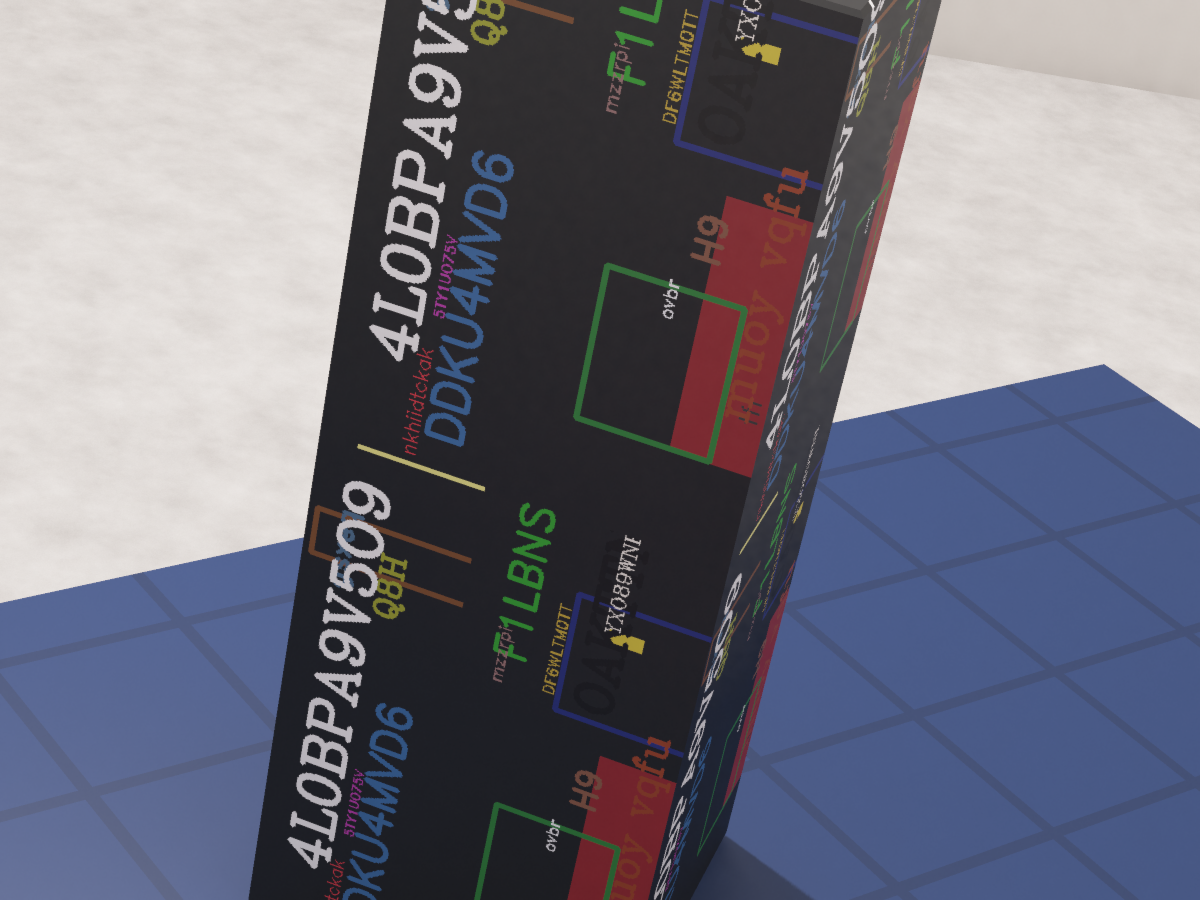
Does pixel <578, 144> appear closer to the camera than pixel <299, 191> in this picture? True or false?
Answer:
True.
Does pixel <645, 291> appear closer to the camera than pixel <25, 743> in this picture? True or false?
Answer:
True.
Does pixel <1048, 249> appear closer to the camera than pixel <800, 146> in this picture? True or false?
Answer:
False.
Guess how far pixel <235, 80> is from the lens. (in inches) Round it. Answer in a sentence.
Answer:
In this image, the depth of pixel <235, 80> is roughly 112 inches.
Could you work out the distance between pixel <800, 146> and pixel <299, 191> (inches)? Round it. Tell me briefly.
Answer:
Straight-line distance, pixel <800, 146> to pixel <299, 191>: 90 inches.
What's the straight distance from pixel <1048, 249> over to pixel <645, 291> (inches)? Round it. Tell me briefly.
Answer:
Straight-line distance, pixel <1048, 249> to pixel <645, 291>: 98 inches.
